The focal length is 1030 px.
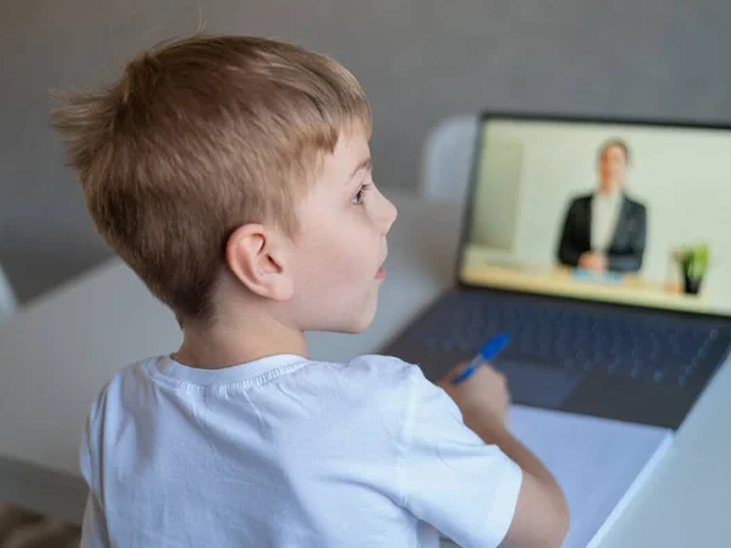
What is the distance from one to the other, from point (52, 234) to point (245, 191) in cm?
267

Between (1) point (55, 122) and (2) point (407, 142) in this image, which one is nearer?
(1) point (55, 122)

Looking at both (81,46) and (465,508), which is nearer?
(465,508)

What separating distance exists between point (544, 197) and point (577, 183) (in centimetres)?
5

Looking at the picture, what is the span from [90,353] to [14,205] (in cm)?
218

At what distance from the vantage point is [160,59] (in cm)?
76

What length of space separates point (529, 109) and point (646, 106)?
29cm

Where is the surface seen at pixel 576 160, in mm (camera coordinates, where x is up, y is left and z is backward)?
(149, -276, -1347)

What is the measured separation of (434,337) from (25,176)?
7.58 ft

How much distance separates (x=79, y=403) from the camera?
1.12 meters

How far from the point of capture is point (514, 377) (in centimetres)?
112

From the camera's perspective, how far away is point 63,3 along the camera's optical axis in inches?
118

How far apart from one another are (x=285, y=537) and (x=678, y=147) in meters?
0.80

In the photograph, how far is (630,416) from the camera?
102 centimetres

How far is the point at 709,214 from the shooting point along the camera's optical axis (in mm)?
1266

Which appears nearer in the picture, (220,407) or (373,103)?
(220,407)

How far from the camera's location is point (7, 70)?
3125 millimetres

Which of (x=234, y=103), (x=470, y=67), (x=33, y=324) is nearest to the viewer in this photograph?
(x=234, y=103)

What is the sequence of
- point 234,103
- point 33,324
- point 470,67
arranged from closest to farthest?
point 234,103, point 33,324, point 470,67

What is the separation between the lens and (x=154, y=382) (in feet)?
2.59

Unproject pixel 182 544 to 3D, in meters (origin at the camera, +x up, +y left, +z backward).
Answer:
(-0.20, 0.14, -0.78)

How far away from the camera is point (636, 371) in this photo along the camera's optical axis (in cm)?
112

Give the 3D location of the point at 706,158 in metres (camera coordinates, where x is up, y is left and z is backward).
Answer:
(0.14, -0.42, -1.28)
